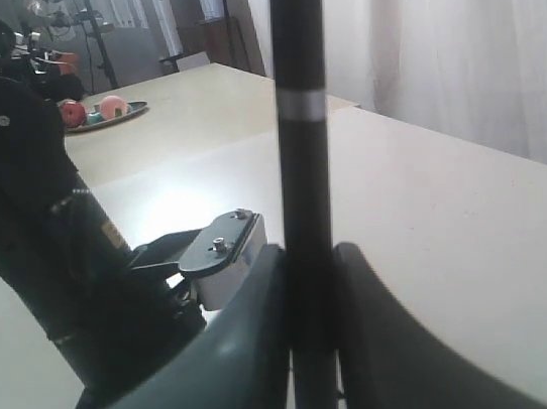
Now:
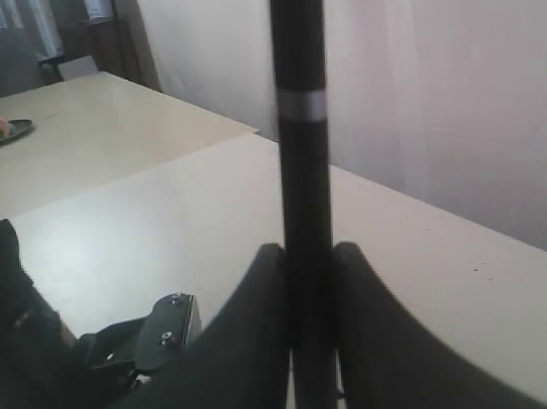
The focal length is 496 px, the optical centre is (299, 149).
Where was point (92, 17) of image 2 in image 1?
[207, 18]
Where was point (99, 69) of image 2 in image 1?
[211, 61]
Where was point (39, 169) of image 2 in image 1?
[149, 141]
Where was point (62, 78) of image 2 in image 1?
[178, 69]
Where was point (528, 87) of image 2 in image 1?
out of view
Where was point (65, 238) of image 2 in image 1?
[162, 195]
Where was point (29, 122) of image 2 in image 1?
[145, 103]
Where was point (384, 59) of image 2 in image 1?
[504, 5]
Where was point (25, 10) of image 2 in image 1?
[150, 14]
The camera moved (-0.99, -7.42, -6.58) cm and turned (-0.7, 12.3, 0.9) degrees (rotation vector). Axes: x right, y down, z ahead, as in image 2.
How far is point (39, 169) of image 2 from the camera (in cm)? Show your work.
Same point in image 1: (149, 141)
Lens distortion: small
Without the rotation = (149, 141) rotated by (0.7, -12.3, -0.9) degrees = (22, 137)
Disparity in y = 137 - 169 = -32 px
Pixels from centre = 137 - 149 = -12 px
Depth = (focal length × move down - pixels from centre × move ahead) / disparity = (496 × (-7.42) - (-12) × (-6.58)) / (-32) = (-3680.32 - 78.96) / (-32) = -3759.28 / (-32) = 117.5 cm
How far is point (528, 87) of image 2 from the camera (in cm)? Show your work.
Same point in image 1: out of view, so can't triangulate
Depth by eye ≈ 64.1 cm
